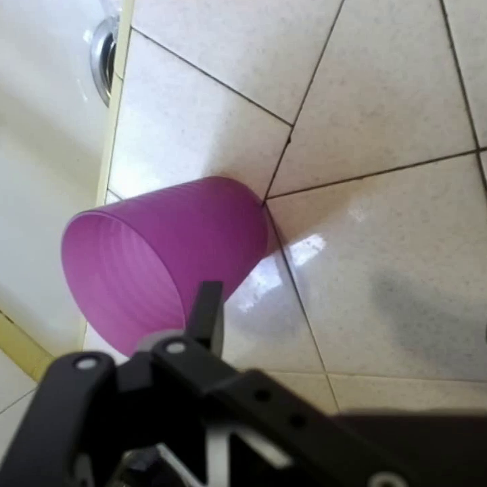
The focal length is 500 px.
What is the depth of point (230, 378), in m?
0.098
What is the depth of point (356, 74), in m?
0.207
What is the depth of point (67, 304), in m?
0.543
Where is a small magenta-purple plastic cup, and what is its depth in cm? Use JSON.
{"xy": [177, 237], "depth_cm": 20.4}
